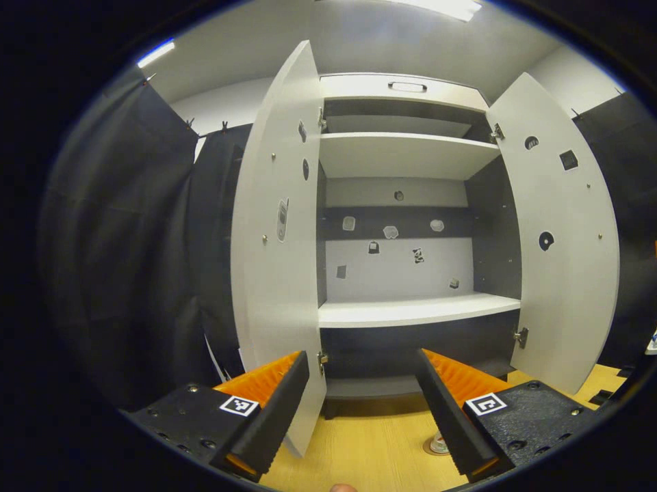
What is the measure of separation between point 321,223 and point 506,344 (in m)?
0.65

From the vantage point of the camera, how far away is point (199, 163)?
90.4 cm

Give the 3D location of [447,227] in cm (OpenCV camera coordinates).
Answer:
(39.7, -7.4, 65.7)

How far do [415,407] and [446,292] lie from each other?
0.44m

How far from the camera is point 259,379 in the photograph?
0.10 metres

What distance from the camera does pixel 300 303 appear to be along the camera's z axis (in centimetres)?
29.8

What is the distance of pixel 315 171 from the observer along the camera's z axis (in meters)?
0.43

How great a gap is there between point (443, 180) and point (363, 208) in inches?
12.68

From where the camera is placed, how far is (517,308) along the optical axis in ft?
1.14

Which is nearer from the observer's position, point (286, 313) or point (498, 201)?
point (286, 313)

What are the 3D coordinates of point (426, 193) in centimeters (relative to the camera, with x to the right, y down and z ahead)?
(32.7, -20.9, 67.3)

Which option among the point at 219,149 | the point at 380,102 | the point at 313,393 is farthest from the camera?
the point at 219,149

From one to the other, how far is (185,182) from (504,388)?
119.3 centimetres

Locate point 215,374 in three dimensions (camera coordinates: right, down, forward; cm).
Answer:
(-57.9, 68.4, 78.2)

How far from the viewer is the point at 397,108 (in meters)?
0.52

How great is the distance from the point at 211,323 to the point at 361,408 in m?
0.72

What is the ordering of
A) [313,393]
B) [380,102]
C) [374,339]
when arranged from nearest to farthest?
[313,393] < [380,102] < [374,339]

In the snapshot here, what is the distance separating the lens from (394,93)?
1.539ft

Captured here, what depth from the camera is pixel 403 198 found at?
68.0 centimetres

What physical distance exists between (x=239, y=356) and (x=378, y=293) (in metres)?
0.72

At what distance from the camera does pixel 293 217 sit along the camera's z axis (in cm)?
29.6

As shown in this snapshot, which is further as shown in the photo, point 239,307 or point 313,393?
point 313,393

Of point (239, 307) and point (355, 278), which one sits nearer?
point (239, 307)
